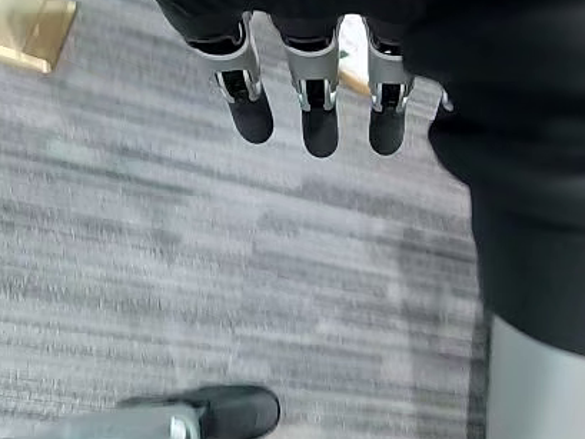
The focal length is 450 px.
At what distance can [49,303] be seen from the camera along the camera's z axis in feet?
1.81

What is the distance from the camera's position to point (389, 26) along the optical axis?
12.5 centimetres

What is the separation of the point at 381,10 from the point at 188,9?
4.1 centimetres

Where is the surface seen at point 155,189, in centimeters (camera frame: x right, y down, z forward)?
(-17.5, -3.8, 60.9)

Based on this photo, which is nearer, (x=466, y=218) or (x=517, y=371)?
(x=517, y=371)

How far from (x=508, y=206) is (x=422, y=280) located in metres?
0.59

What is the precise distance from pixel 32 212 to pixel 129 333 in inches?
7.37

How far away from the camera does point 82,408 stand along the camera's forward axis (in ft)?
1.72

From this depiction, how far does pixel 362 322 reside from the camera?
59.6 cm

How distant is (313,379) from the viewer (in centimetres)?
56.5

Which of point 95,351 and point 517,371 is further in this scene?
point 95,351

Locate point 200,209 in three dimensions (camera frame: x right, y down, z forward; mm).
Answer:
(-119, -12, 610)

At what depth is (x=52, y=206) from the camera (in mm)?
584

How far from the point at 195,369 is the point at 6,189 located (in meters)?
0.31

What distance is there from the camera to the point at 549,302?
0.06 metres

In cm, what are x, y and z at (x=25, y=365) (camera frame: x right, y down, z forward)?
(-29.6, 16.5, 53.3)

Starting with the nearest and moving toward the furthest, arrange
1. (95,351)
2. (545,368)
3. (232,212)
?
(545,368) < (95,351) < (232,212)

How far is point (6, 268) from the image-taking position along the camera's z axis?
22.03 inches

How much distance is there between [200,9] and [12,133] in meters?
0.60

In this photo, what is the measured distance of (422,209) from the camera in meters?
0.66

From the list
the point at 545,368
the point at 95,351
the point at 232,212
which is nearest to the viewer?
the point at 545,368

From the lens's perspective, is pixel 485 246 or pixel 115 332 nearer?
pixel 485 246
